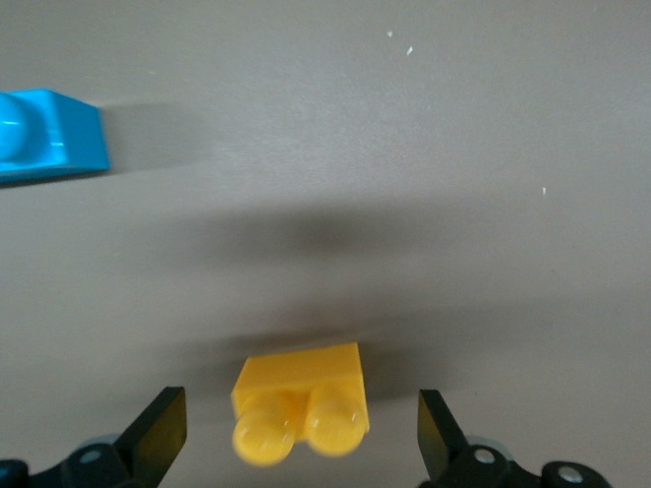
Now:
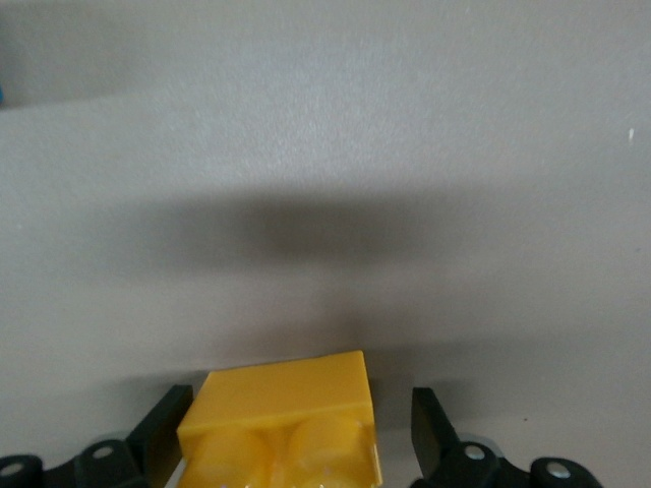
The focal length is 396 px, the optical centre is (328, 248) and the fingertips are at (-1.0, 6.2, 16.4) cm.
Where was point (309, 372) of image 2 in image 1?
[319, 356]
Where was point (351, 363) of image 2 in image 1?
[349, 350]
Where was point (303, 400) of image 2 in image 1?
[316, 374]
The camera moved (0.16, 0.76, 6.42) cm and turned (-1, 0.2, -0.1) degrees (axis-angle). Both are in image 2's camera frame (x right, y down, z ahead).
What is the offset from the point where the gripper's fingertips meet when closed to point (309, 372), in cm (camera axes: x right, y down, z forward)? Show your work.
In image 1: (319, 356)
Lens distortion: small
Without the rotation = (319, 356) rotated by (1, -0.2, 0.1) degrees = (317, 349)
Disparity in y = 349 − 372 = -23 px
Pixels from centre = 349 − 248 = 101 px
Depth = (focal length × move down − pixels from centre × move ahead) / disparity = (396 × 0.76 − 101 × 6.42) / (-23) = (300.96 − 648.42) / (-23) = -347.46 / (-23) = 15.1 cm
Right of the camera = (x − centre x) × depth / focal length = (309 − 328) × 15.1 / 396 = -0.7 cm
Down from the camera = (y − centre y) × depth / focal length = (372 − 248) × 15.1 / 396 = 4.7 cm
From the fingertips = (right, down, depth) − fingertips = (-0.7, 4.7, 15.1) − (-1.0, 6.2, 16.4) = (0.3, -1.5, -1.3) cm
Would closing now pinch that exact spot? maybe
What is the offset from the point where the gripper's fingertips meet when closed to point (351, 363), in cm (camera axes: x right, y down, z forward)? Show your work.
In image 1: (349, 350)
Lens distortion: small
Without the rotation = (349, 350) rotated by (1, -0.2, 0.1) degrees = (347, 343)
Disparity in y = 343 − 363 = -20 px
Pixels from centre = 343 − 248 = 95 px
Depth = (focal length × move down − pixels from centre × move ahead) / disparity = (396 × 0.76 − 95 × 6.42) / (-20) = (300.96 − 609.9) / (-20) = -308.94 / (-20) = 15.4 cm
Right of the camera = (x − centre x) × depth / focal length = (351 − 328) × 15.4 / 396 = 0.9 cm
Down from the camera = (y − centre y) × depth / focal length = (363 − 248) × 15.4 / 396 = 4.5 cm
From the fingertips = (right, down, depth) − fingertips = (0.9, 4.5, 15.4) − (-1.0, 6.2, 16.4) = (1.9, -1.7, -1.0) cm
Would closing now pinch that exact spot? maybe
